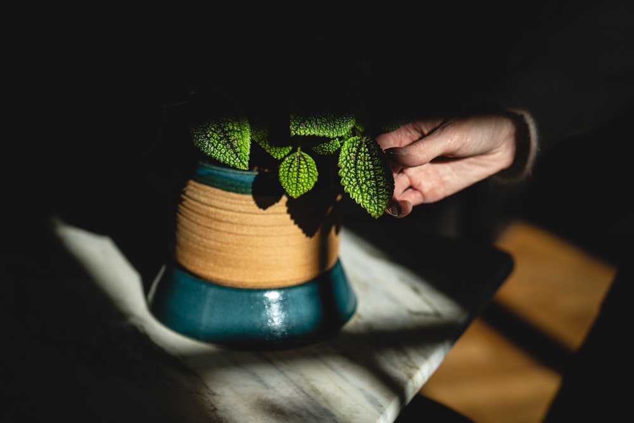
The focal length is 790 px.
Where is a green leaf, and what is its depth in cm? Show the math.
Location: (366, 174)
Edges: (352, 137), (380, 215)
Span in the image = sqrt((380 - 352)**2 + (215 - 137)**2) = 83 px
True span ~ 6.1 cm
Depth = focal length * true span / span in the image = 790 * 6.1 / 83 = 58.1 cm
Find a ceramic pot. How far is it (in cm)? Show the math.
Location: (252, 264)
Edges: (174, 241), (353, 293)
Span in the image = sqrt((353 - 174)**2 + (293 - 241)**2) = 186 px
True span ~ 15.7 cm
Depth = focal length * true span / span in the image = 790 * 15.7 / 186 = 66.7 cm
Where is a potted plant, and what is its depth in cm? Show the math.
Location: (270, 207)
Edges: (224, 344), (321, 59)
Span in the image = sqrt((321 - 224)**2 + (344 - 59)**2) = 301 px
True span ~ 24.3 cm
Depth = focal length * true span / span in the image = 790 * 24.3 / 301 = 63.8 cm
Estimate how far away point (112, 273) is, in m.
0.78
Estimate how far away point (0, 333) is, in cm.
67.0
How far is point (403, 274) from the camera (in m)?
0.83
